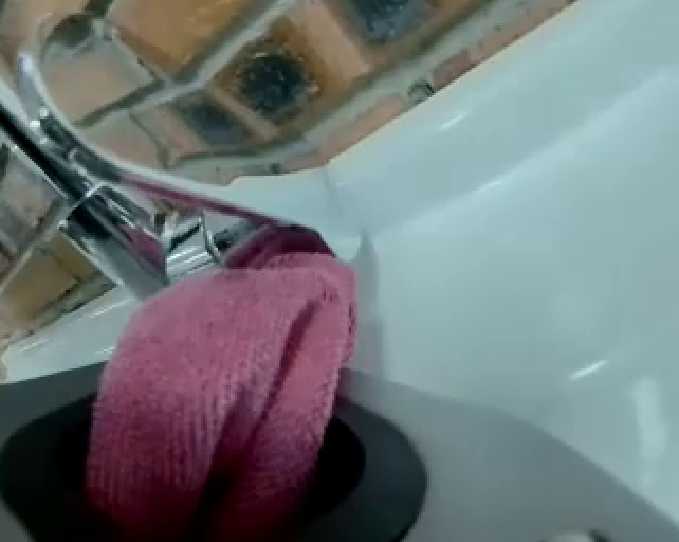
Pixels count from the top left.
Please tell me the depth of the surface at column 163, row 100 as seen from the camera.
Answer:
approx. 12.4 cm
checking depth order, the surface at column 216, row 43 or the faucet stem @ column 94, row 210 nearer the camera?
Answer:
the faucet stem @ column 94, row 210
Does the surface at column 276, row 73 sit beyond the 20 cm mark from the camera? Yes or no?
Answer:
no
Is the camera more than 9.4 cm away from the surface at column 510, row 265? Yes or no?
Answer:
yes
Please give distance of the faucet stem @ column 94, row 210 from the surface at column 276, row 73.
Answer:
approx. 10.2 cm
